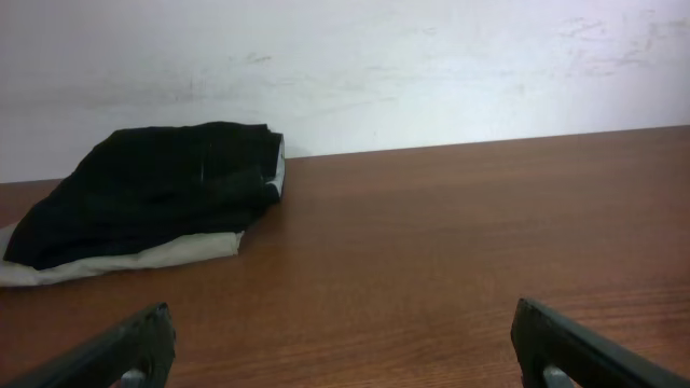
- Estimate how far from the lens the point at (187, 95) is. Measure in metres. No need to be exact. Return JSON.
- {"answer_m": 0.56}
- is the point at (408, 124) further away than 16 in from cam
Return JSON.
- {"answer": true}
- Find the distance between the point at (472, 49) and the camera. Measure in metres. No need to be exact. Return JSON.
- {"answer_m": 0.59}
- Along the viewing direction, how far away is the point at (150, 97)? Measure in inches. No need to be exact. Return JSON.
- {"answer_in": 22}
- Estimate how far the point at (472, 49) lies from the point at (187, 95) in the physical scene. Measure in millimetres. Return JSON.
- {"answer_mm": 477}
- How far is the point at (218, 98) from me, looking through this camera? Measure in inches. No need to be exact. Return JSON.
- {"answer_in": 22}
